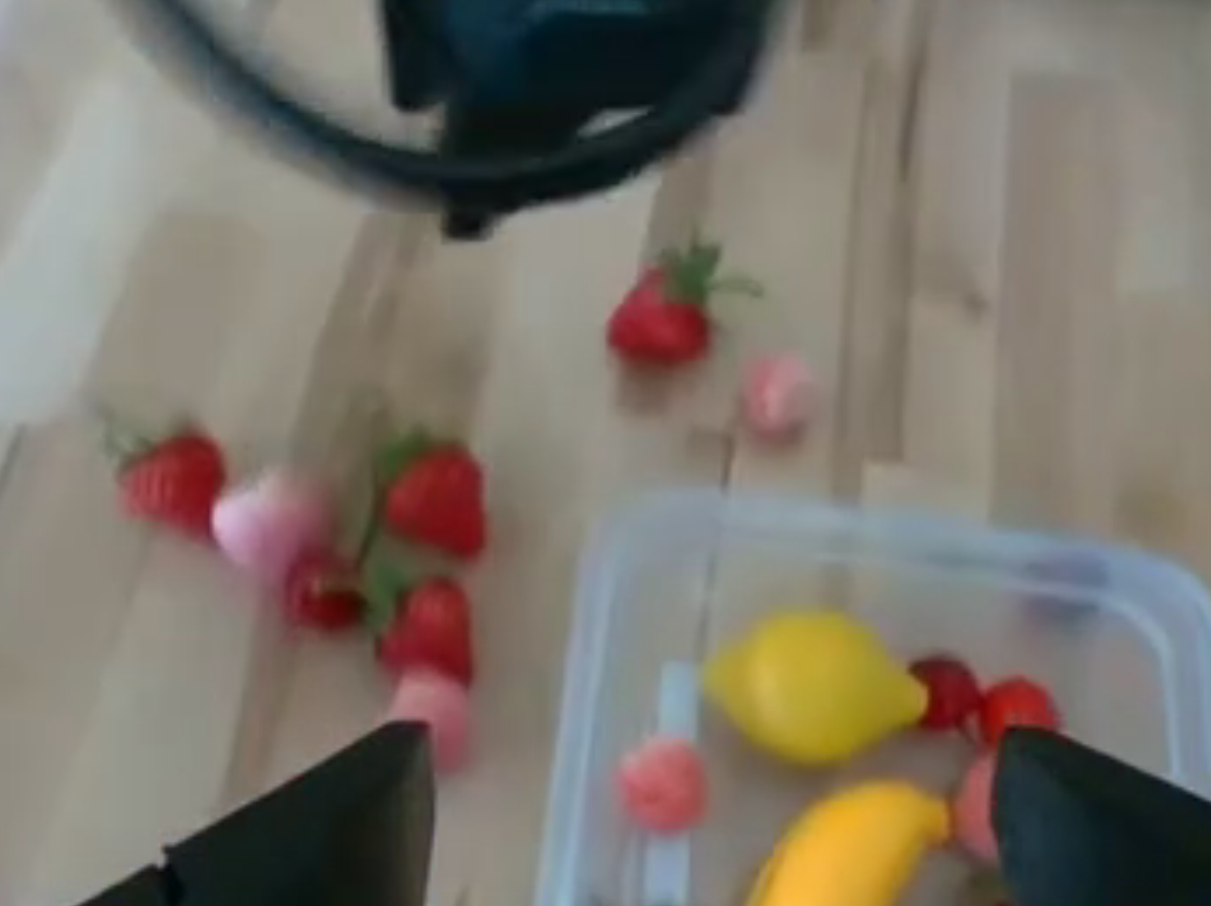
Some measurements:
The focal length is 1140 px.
To fit around the lemon at (810, 687), the fingers should spread 46 mm.
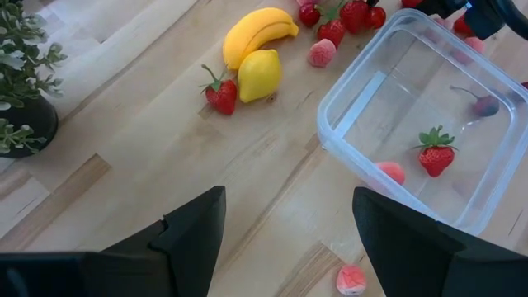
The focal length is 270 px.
To fit around the pink berry at (323, 49), the fingers should spread 31 mm.
